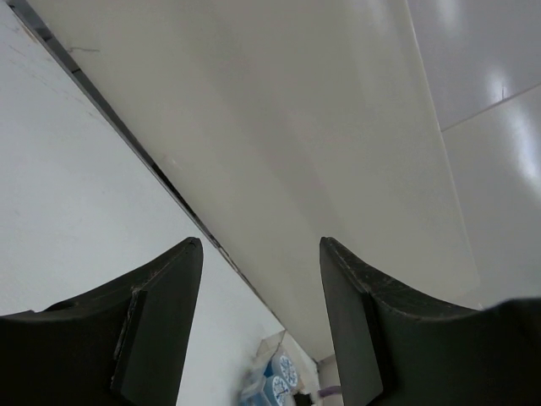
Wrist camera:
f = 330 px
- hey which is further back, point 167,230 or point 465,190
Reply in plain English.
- Point 465,190 is deeper.
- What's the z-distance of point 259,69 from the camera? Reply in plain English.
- 0.620 metres, roughly.
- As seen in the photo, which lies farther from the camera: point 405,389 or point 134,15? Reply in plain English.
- Farther: point 134,15
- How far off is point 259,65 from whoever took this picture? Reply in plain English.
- Roughly 0.617 metres from the viewpoint.
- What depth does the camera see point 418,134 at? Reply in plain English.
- I'd estimate 0.706 metres.
